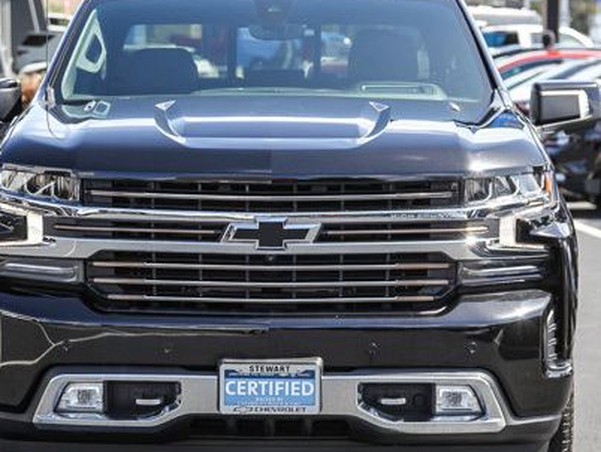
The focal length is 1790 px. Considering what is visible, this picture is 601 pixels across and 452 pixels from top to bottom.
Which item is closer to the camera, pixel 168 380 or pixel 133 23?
pixel 168 380

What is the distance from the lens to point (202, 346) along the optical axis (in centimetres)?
551

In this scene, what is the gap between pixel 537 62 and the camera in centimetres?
2883

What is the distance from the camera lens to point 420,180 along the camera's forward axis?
5.61 metres

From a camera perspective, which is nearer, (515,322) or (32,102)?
(515,322)

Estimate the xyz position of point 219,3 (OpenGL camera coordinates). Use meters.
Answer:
(-0.33, 0.90, -7.25)

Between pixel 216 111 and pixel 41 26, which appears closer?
pixel 216 111

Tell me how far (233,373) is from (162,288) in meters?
0.36

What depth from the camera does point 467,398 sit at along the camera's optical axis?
5.62 meters

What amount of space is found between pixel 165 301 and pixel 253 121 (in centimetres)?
73

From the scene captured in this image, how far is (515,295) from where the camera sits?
5698 mm

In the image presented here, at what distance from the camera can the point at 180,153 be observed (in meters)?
5.62

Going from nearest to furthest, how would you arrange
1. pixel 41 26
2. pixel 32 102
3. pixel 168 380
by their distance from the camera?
pixel 168 380, pixel 32 102, pixel 41 26

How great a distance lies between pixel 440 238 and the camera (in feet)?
18.5

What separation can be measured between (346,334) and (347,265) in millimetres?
230

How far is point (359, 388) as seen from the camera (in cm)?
553

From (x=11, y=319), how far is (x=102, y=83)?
1.54 metres

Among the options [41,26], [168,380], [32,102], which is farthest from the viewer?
[41,26]

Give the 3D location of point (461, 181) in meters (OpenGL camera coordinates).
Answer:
(0.51, 0.14, -5.67)

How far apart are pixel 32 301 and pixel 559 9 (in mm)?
38950

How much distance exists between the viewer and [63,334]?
5536 mm

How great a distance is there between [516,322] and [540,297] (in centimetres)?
16

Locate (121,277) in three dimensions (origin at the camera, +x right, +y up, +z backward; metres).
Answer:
(-0.56, -0.16, -5.63)
